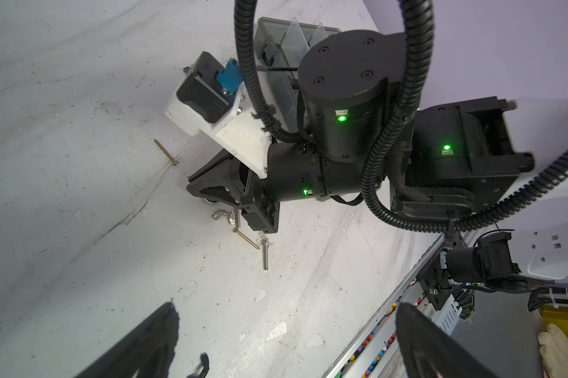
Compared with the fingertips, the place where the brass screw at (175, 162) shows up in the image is higher.
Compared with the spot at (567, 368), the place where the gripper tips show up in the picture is higher.
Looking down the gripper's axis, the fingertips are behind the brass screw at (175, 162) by 200 mm.
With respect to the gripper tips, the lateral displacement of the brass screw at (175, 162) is 139 mm to the left.
